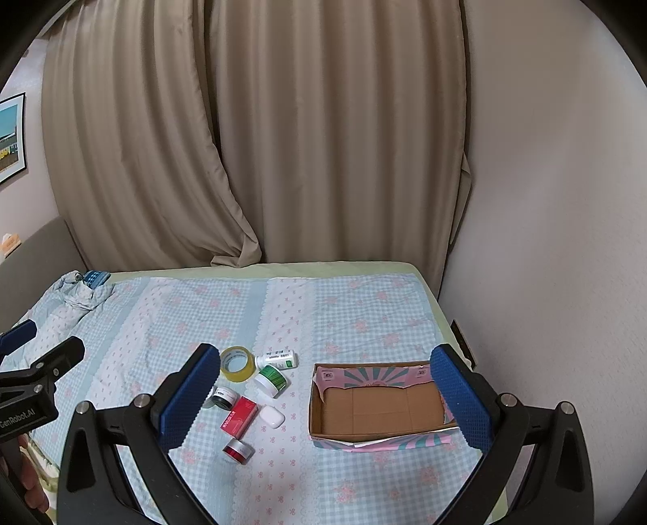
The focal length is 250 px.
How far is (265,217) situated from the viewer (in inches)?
37.11

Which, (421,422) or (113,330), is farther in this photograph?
(113,330)

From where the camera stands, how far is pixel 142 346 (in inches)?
25.04

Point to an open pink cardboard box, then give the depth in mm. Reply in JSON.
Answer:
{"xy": [376, 404], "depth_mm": 509}

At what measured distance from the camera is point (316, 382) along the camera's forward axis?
49.1cm

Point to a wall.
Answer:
(546, 242)

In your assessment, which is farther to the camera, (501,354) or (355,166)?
(355,166)

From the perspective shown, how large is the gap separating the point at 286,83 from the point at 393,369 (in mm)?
944

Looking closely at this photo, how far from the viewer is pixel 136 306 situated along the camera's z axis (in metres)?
0.789

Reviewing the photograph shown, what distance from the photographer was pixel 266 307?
0.799m

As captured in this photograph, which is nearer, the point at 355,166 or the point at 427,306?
the point at 427,306

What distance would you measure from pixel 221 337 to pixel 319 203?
0.597 meters

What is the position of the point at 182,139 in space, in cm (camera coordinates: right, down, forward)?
(-52.3, -50.9, 70.6)

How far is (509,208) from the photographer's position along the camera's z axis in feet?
1.822

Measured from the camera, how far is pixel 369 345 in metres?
0.661

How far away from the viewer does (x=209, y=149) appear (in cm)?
70.9

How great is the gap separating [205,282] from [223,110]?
66.8cm

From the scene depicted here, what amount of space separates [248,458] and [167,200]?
3.203ft

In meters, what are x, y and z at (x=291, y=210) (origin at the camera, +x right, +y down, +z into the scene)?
(-0.124, -0.263, 0.949)
